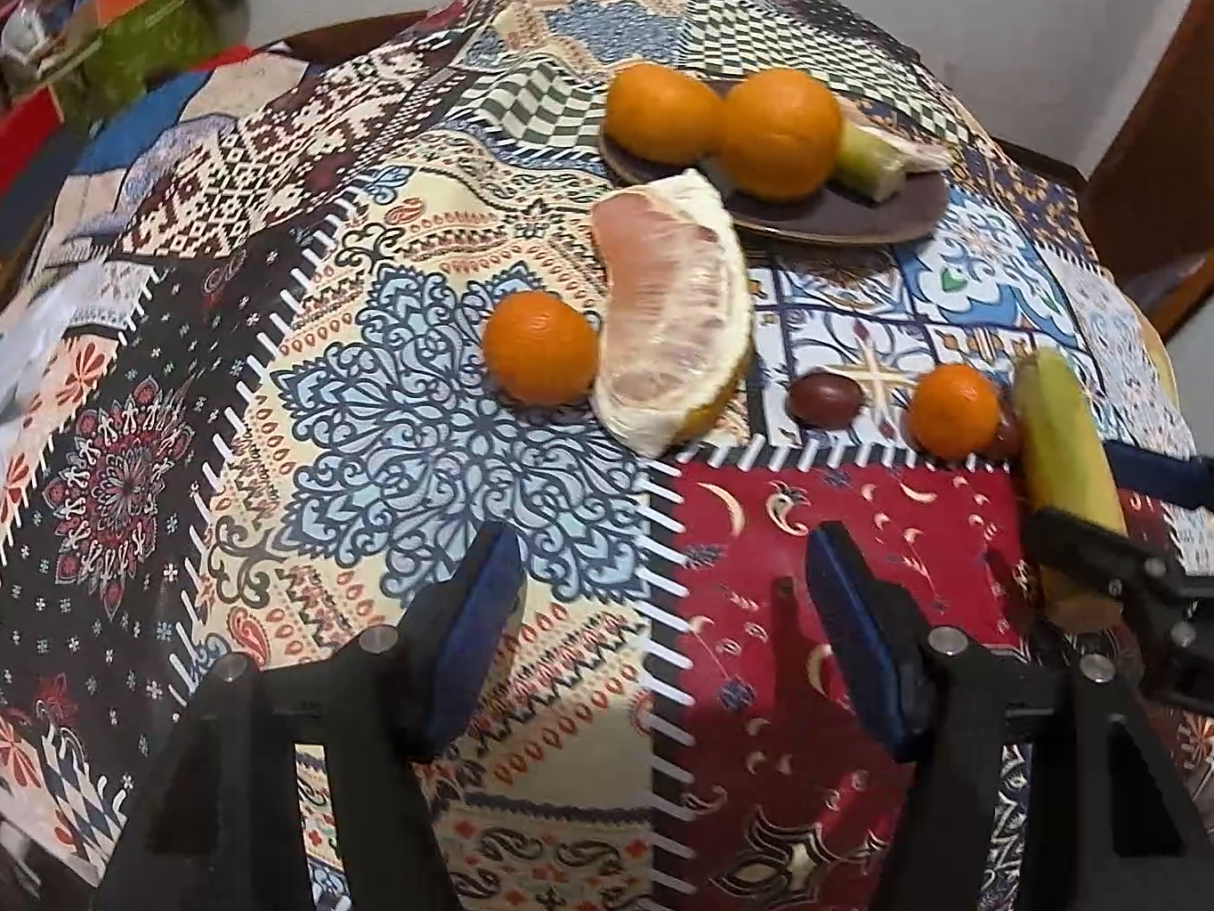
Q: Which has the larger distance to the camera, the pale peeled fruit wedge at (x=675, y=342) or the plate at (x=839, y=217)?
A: The plate
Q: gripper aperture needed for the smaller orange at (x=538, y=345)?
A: Roughly 3.5cm
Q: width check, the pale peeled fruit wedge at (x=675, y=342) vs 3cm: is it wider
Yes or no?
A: Yes
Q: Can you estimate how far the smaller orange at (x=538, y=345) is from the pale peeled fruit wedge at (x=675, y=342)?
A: Roughly 4.5cm
